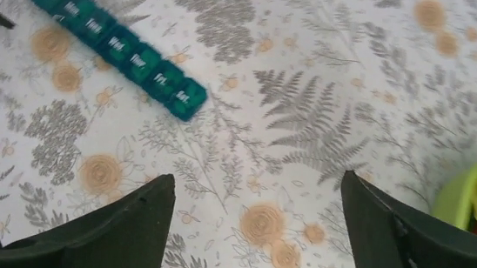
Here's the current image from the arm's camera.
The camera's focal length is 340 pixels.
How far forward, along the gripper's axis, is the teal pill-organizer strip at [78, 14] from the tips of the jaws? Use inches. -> 9.0 in
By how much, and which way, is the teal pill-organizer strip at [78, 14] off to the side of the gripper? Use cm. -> left by 18.1 cm
